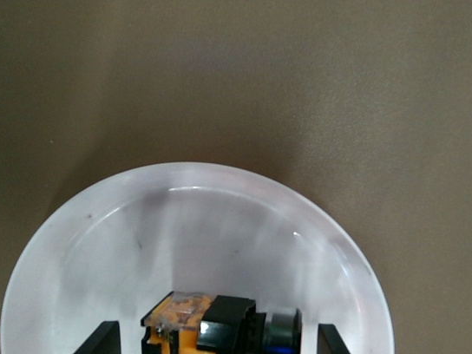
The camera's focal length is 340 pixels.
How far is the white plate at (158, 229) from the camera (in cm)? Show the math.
Physical size ≈ 17.3 cm
Opposite edges: (7, 289), (381, 289)
Size in the image = 381 − 7 = 374 px
Distance = focal length × physical size ÷ size in the image = 340 × 17.3 ÷ 374 = 15.7 cm
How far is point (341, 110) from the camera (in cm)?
15.4
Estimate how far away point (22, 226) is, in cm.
17.0
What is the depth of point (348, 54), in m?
0.149
